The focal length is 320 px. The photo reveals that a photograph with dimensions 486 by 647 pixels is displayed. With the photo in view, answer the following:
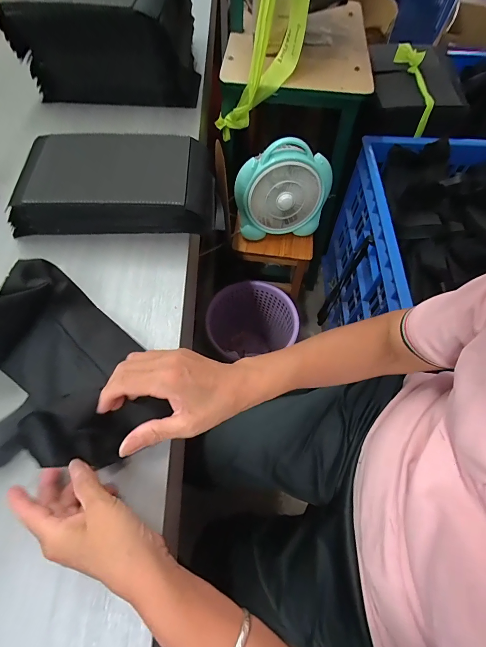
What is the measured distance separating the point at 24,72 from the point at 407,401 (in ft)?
2.821

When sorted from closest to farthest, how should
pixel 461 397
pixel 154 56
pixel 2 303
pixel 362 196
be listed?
pixel 461 397 < pixel 2 303 < pixel 154 56 < pixel 362 196

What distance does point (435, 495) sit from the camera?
28.4 cm

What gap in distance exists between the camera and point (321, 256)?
126.0cm

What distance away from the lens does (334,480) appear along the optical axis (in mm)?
451

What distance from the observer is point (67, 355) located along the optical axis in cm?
34.5

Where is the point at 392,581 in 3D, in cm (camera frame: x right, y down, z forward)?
(14.6, 25.2, 31.5)

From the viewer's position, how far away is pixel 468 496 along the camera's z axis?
26.2 cm

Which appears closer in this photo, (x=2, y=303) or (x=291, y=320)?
(x=2, y=303)

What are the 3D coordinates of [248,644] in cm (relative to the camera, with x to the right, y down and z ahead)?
(0.4, 25.6, 25.6)

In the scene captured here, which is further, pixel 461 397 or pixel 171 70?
pixel 171 70

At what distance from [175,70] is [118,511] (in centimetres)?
71.2

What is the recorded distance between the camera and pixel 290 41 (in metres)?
0.673

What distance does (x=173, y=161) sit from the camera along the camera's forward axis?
1.598 feet

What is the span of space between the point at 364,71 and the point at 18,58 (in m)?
0.710

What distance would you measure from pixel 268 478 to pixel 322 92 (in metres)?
0.767

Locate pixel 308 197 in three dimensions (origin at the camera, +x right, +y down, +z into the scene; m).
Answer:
(0.160, -0.310, 0.800)

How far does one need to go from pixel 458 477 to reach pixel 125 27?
750mm

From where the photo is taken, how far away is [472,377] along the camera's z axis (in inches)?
10.74

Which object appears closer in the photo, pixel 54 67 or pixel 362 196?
pixel 54 67

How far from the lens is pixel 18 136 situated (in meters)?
0.672

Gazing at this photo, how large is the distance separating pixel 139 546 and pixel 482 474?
0.907ft

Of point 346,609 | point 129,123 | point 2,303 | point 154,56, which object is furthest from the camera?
point 129,123
